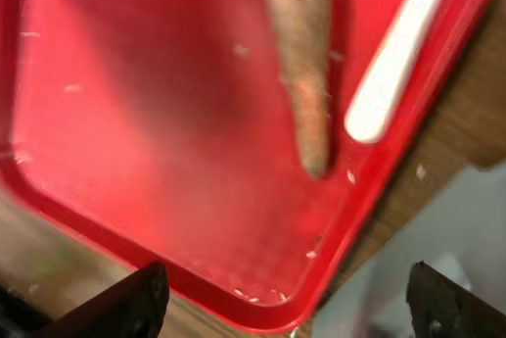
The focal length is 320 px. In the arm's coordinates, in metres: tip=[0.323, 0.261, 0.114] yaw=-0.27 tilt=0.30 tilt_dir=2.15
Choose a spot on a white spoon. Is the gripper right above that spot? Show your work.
White spoon: pixel (393, 64)
Spot straight below the gripper: (329, 172)
Gap right in the image ≈ 0.034 m
Gap up in the image ≈ 0.066 m
Image right, in the arm's axes = (cos(yaw), sin(yaw)) = (cos(-0.27), sin(-0.27)) = (0.964, -0.267)
Image up, in the arm's axes = (-sin(yaw), cos(yaw)) = (0.267, 0.964)
Move = gap right × image right + gap up × image up = 0.034 × (0.964, -0.267) + 0.066 × (0.267, 0.964) = (0.050, 0.055) m
Goal = tip + move = (0.323, 0.261) + (0.050, 0.055) = (0.373, 0.316) m
Length of the move = √(0.050² + 0.055²) = 0.074 m
Lined up (within 0.02 m)? 0.074 ≥ 0.02, so no
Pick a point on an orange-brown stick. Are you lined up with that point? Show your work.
Orange-brown stick: pixel (305, 74)
Spot straight below the gripper: (329, 172)
Gap right in the image ≈ -0.014 m
Gap up in the image ≈ 0.062 m
Image right, in the arm's axes = (cos(yaw), sin(yaw)) = (cos(-0.27), sin(-0.27)) = (0.964, -0.267)
Image up, in the arm's axes = (-sin(yaw), cos(yaw)) = (0.267, 0.964)
Move = gap right × image right + gap up × image up = -0.014 × (0.964, -0.267) + 0.062 × (0.267, 0.964) = (0.003, 0.064) m
Goal = tip + move = (0.323, 0.261) + (0.003, 0.064) = (0.326, 0.325) m
Length of the move = √(0.003² + 0.064²) = 0.064 m
Lined up (within 0.02 m)? 0.064 ≥ 0.02, so no
